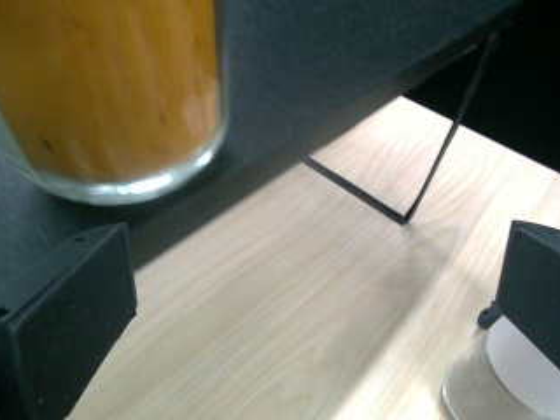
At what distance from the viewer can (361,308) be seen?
30.5 cm

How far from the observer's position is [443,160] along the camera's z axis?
1.484ft

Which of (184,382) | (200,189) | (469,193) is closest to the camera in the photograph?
(200,189)

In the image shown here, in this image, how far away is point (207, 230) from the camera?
350 millimetres

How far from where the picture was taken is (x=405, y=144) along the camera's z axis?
0.470 meters

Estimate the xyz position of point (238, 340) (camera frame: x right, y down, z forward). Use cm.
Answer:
(-3.0, 9.6, 28.0)

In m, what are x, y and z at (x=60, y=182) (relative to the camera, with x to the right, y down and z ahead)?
(-0.067, -0.008, 0.115)

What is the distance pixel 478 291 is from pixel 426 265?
4.7cm

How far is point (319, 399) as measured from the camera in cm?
25.6

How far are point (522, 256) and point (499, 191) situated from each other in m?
0.385

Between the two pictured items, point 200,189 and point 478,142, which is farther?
point 478,142

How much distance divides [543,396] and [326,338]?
13.8cm

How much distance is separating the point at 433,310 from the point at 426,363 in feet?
0.153

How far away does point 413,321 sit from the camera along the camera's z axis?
11.87 inches

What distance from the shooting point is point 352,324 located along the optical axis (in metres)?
0.296

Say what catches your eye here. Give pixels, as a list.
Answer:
- orange glass [95,97]
- grey glass [511,385]

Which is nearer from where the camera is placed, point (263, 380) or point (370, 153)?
point (263, 380)

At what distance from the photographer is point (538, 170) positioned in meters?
0.453
